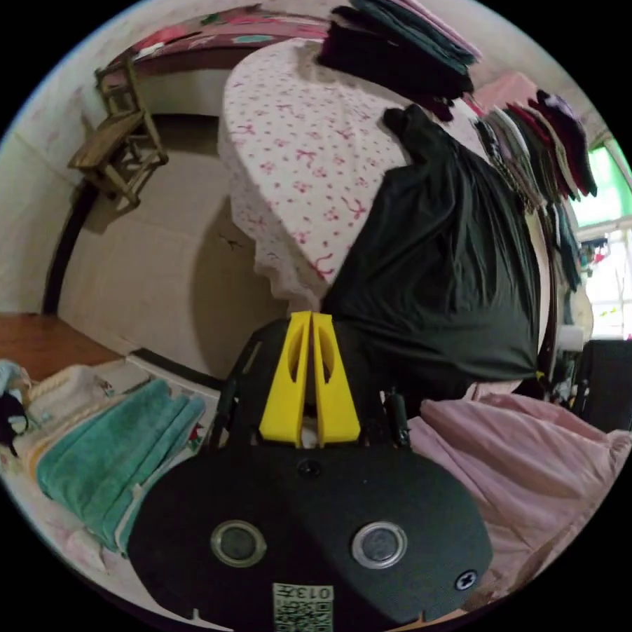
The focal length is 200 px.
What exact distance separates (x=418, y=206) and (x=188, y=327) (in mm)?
1185

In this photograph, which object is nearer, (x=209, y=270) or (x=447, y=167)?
(x=447, y=167)

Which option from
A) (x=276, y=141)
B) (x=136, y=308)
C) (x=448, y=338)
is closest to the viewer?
(x=276, y=141)

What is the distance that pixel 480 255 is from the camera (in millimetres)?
323

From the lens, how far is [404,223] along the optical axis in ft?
0.865

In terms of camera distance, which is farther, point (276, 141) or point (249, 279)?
point (249, 279)

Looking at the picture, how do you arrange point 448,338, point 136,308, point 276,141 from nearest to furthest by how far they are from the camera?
point 276,141 < point 448,338 < point 136,308

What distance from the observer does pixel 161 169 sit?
911 millimetres

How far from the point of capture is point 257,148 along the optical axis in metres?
0.212

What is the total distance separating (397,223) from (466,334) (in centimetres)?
23.1

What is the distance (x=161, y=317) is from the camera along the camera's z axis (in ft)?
3.133

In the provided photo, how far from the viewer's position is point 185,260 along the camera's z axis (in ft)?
3.266

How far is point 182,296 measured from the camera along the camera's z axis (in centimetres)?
99.1

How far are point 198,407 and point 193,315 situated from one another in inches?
25.14

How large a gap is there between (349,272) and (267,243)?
159 millimetres

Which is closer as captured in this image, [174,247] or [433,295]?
[433,295]

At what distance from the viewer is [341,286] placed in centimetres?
24.0

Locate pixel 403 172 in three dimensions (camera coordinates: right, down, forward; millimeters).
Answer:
(154, -251, 272)

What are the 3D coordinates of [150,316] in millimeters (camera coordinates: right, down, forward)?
(-991, 2, 937)

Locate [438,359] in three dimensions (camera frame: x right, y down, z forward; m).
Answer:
(0.191, 0.068, 0.270)

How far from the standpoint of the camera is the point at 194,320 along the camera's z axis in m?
1.008

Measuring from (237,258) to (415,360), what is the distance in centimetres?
108.6

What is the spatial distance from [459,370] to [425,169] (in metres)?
0.382
